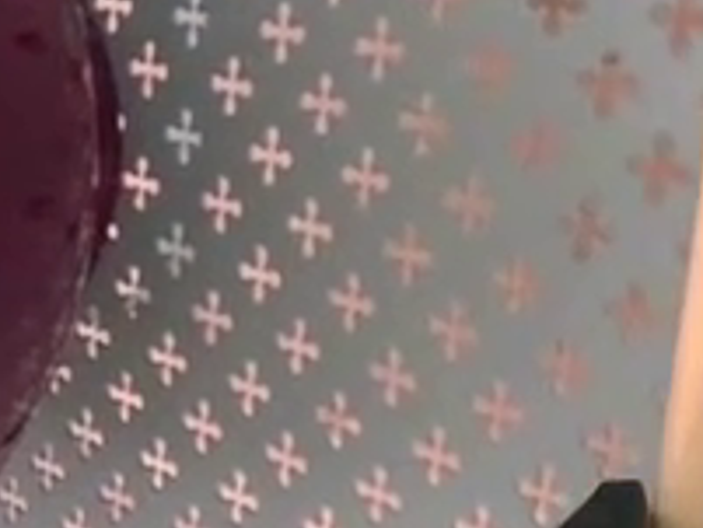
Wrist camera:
How far from the camera would you say the surface at column 526, row 127 is?
Answer: 12.9 cm
Tell me how far into the scene the surface at column 8, row 526 sits, measured from the camera.
Answer: 20.4 cm
Measure the surface at column 526, row 127 to the surface at column 550, row 211, straight line.
Answer: 1.0 cm
Depth check: which is nearer the camera, the surface at column 260, row 508 or the surface at column 669, row 64?
Answer: the surface at column 669, row 64
Which object has the greater depth, the surface at column 550, row 211 or the surface at column 368, row 351?
Answer: the surface at column 368, row 351
For this image, determine the depth of the surface at column 571, row 372.
Answer: 12.8 cm
how far is the surface at column 669, row 64 from the surface at column 8, row 526 in real life
Answer: 14.1 cm
Distance, the surface at column 368, row 351 to the surface at column 571, row 372?
Answer: 3.0 cm
